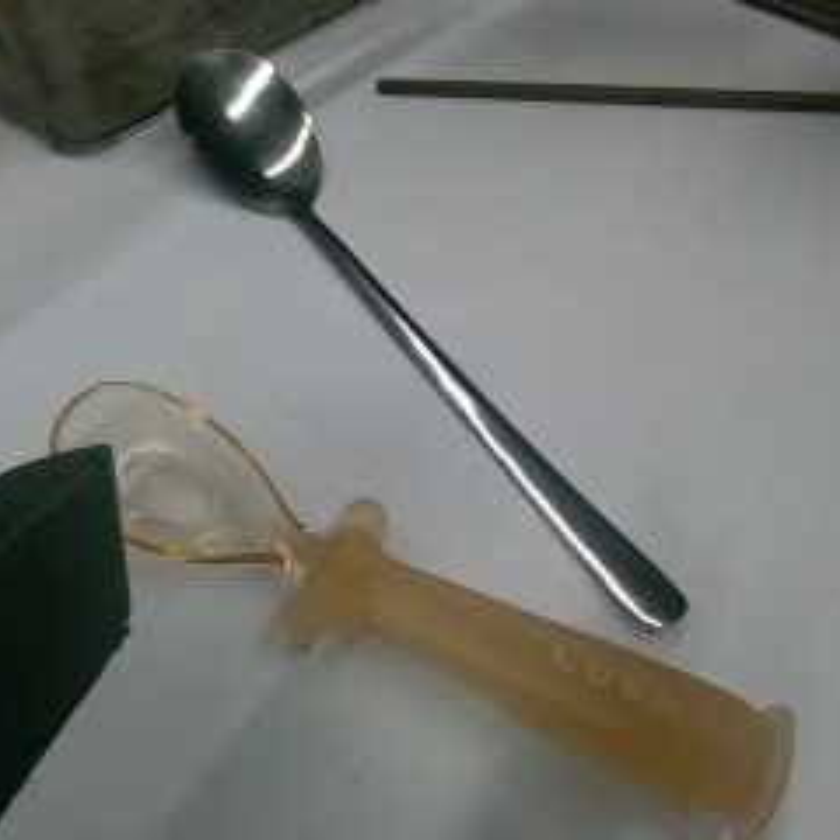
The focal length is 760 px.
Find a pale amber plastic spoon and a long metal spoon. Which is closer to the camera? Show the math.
Pale amber plastic spoon: pixel (673, 729), depth ≈ 11.0 cm
Long metal spoon: pixel (246, 120), depth ≈ 19.5 cm
Comparison: 11.0 < 19.5
Closer: pale amber plastic spoon
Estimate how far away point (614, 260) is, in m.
0.202
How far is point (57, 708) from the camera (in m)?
0.072
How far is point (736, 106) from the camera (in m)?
0.263
